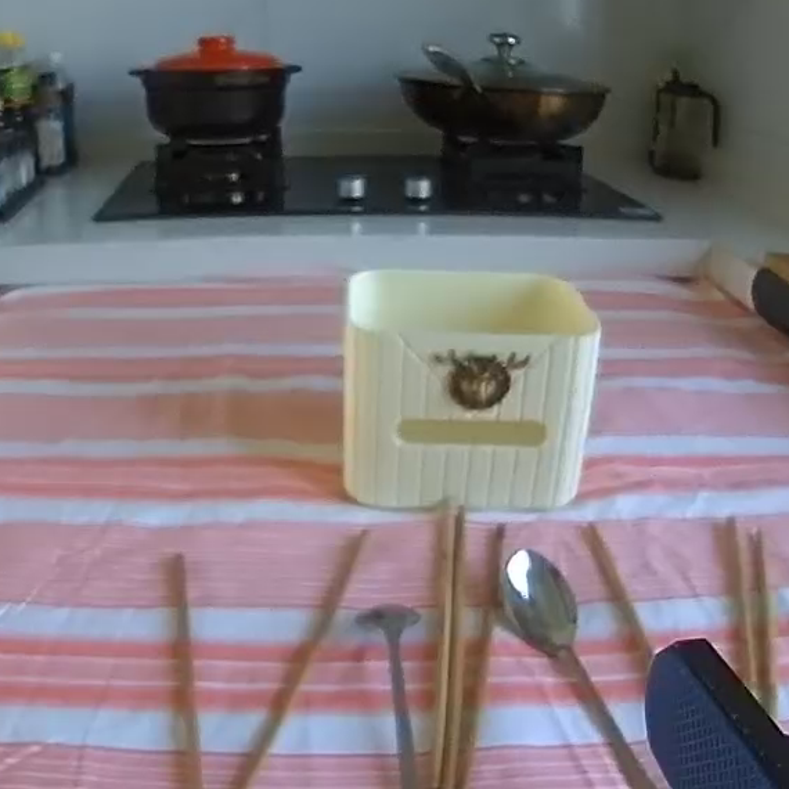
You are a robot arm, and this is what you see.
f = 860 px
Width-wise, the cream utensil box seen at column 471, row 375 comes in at 0.16 m.
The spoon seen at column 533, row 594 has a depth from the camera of 0.45 m.
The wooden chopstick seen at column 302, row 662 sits 0.43 m from the camera.
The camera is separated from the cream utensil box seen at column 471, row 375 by 0.51 m.
